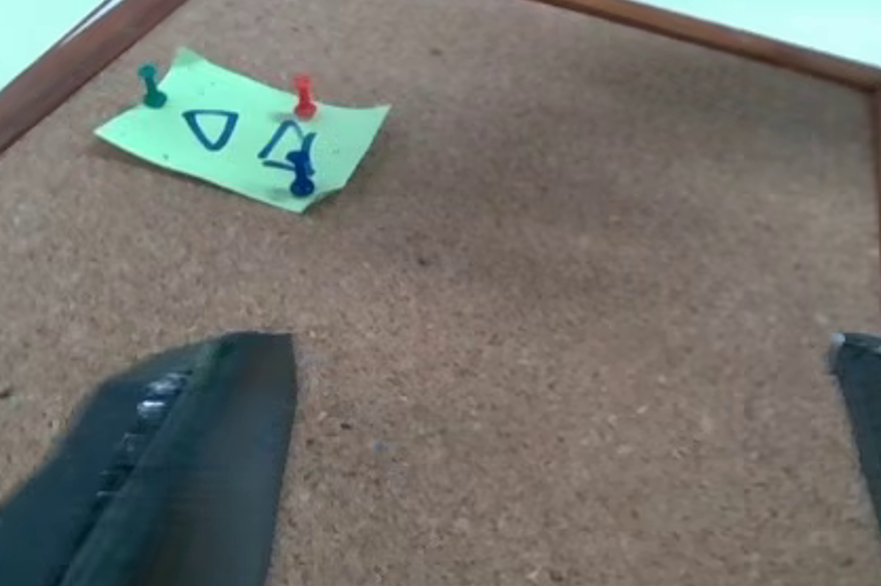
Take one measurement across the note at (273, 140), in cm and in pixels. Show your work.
Physical size ≈ 7.2 cm
Opposite edges: (142, 103), (357, 164)
Size in the image = sqrt((357 - 142)^2 + (164 - 103)^2) = 223 px
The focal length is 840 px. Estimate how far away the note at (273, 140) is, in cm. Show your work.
Distance from the camera = focal length * physical size / size in the image = 840 * 7.2 / 223 = 27.1 cm
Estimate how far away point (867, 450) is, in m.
0.09
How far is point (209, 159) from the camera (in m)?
0.25
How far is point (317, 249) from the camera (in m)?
0.23
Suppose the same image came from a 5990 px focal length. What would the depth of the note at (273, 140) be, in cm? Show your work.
Distance from the camera = focal length * physical size / size in the image = 5990 * 7.2 / 223 = 193.4 cm
